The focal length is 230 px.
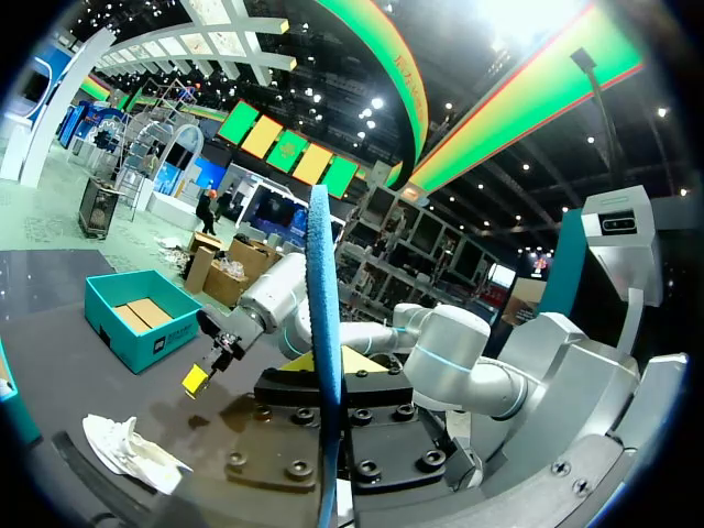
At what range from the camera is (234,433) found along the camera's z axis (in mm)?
441

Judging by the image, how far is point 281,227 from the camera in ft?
21.200

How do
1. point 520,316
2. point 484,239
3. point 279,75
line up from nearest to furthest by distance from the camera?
1. point 279,75
2. point 520,316
3. point 484,239

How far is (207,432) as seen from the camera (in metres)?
0.389

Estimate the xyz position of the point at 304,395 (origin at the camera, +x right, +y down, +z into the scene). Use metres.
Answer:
(-0.014, 0.048, 0.074)

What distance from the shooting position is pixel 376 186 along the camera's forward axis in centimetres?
236.0

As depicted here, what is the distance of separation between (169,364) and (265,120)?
7.392m

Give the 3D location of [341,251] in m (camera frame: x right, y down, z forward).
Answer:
(-0.023, -0.124, 2.441)

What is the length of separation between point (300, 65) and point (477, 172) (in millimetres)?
5552

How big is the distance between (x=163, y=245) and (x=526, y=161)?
25.487ft

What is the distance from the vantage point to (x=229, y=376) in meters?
0.660

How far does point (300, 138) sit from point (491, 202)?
6221 millimetres

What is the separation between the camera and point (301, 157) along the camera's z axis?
644.4cm

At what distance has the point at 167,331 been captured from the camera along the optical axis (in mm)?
519

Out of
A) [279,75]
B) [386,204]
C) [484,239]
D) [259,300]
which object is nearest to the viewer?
[259,300]

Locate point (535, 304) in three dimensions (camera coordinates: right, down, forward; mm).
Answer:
(5849, 1252, 5253)

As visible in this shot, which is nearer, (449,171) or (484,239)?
(449,171)

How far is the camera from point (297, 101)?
230.72 inches

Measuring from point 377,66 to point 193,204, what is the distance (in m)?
6.025

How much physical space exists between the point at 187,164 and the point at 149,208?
179.5cm

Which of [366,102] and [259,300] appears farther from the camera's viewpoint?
[366,102]

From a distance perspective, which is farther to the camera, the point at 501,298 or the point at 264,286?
the point at 501,298

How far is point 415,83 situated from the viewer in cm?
350.1
